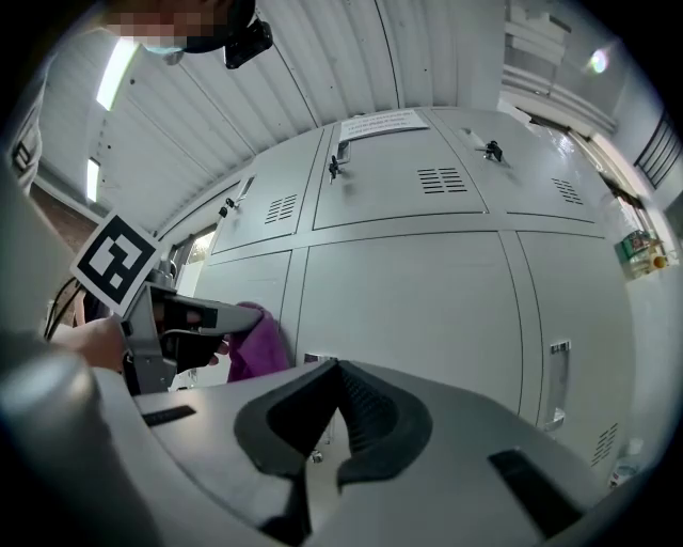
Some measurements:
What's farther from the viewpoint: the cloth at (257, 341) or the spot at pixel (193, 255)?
the spot at pixel (193, 255)
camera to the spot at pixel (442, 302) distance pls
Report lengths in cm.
15.4 centimetres
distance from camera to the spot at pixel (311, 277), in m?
0.215 metres
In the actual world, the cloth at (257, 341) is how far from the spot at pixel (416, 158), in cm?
37.1 centimetres
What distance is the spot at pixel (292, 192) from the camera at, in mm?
302 millimetres
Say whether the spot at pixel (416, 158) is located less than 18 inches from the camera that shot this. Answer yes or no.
yes
